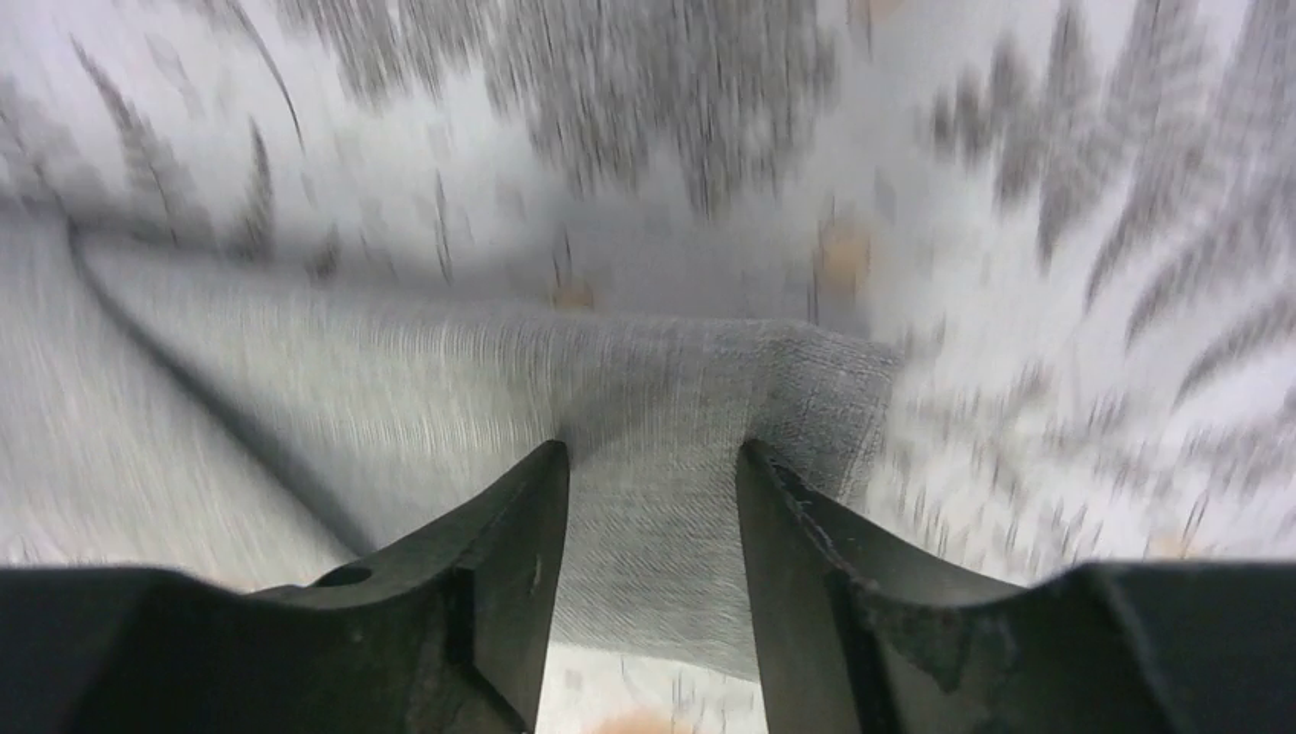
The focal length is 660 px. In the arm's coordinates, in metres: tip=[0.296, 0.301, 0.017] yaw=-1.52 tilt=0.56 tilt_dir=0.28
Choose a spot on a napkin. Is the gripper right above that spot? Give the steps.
Napkin: at (382, 398)
Where the gripper would land: (650, 455)
Gap right in the image ≈ -0.062 m
Gap up in the image ≈ 0.011 m
Image right, in the arm's axes = (cos(yaw), sin(yaw)) = (cos(-1.52), sin(-1.52)) = (0.051, -0.999)
Image up, in the arm's axes = (-sin(yaw), cos(yaw)) = (0.999, 0.051)
Move = gap right × image right + gap up × image up = -0.062 × (0.051, -0.999) + 0.011 × (0.999, 0.051) = (0.008, 0.062) m
New position = tip + move = (0.296, 0.301) + (0.008, 0.062) = (0.304, 0.363) m
Distance to move = √(0.008² + 0.062²) = 0.063 m
Lined up (within 0.02 m)? 0.063 ≥ 0.02, so no
